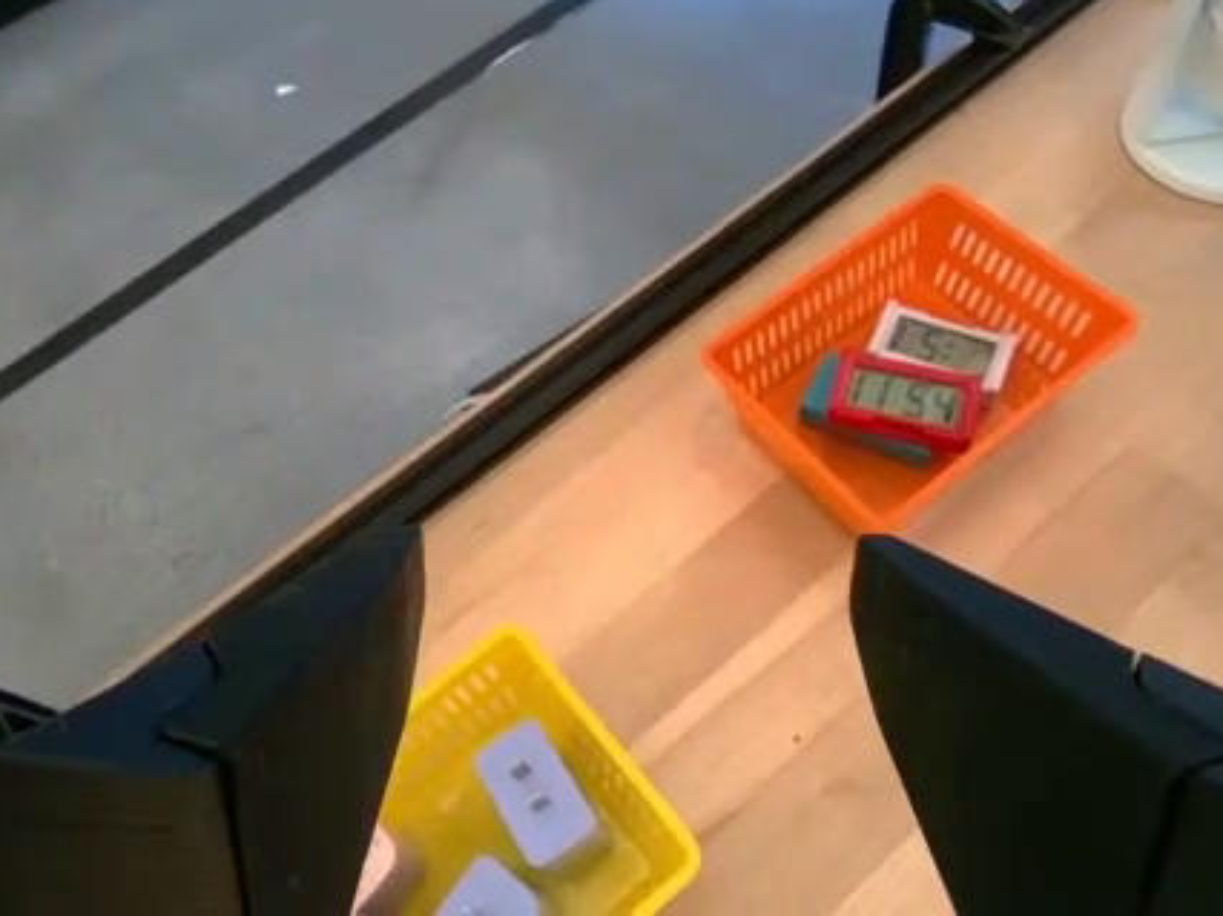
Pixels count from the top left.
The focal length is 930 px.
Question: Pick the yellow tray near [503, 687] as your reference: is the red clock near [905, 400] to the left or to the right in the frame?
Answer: right

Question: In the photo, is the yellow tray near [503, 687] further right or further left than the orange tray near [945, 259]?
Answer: left

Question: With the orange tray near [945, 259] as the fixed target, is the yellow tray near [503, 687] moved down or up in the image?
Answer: up

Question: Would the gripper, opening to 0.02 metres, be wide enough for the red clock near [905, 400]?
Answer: no

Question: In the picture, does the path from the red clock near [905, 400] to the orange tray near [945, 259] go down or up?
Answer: up

